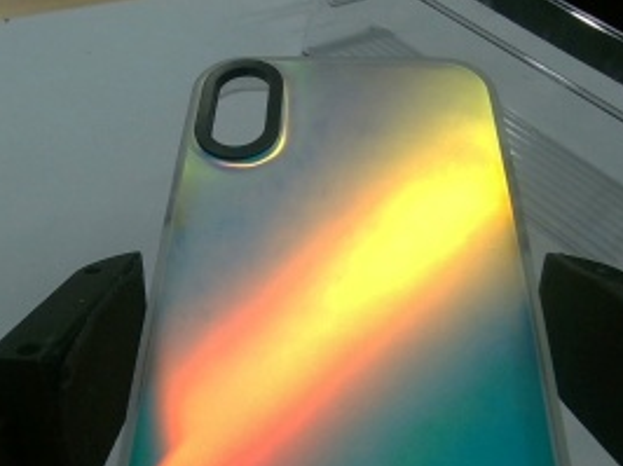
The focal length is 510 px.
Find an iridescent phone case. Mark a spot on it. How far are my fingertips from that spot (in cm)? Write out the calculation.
Where the fingertips would meet: pixel (333, 285), depth: about 11.2 cm
Iridescent phone case: pixel (343, 336), depth: about 8.1 cm
Forward = object depth - fingertip depth = 8.1 - 11.2 = -3.1 cm
Right of the fingertips: about -0.1 cm
Down from the fingertips: about 0.8 cm
Total distance = sqrt(forward^2 + right^2 + down^2) = sqrt((-3.1)^2 + (-0.1)^2 + 0.8^2) = 3.2 cm
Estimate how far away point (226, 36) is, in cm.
34.6
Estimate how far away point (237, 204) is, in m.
0.091
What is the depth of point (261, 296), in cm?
8.4
